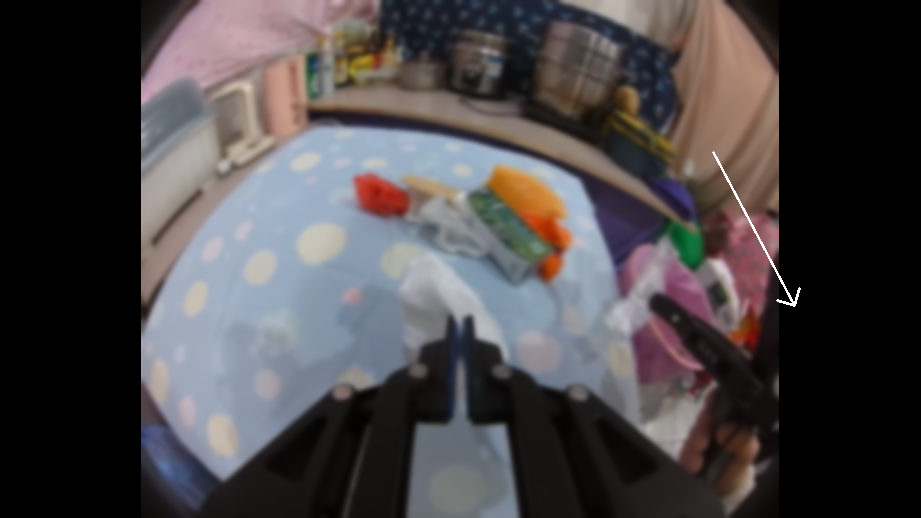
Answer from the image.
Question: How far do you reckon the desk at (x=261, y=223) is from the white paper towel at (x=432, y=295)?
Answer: ~30.1 cm

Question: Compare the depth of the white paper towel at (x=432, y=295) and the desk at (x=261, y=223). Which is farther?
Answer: The desk

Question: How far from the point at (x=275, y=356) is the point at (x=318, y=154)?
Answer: ~39.0 cm

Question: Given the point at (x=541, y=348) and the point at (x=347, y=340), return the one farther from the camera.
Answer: The point at (x=541, y=348)

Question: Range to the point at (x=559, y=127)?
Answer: ~63.7 cm

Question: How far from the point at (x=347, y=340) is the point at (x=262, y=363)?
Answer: ~9.6 cm

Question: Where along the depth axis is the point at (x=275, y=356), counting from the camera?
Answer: ~16.7 cm

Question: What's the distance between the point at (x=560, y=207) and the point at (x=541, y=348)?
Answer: ~20.1 cm

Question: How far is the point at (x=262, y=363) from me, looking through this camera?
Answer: ~15.7 cm

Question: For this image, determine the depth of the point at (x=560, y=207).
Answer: ~32.6 cm

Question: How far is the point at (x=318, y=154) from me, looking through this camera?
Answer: ~39.4 cm

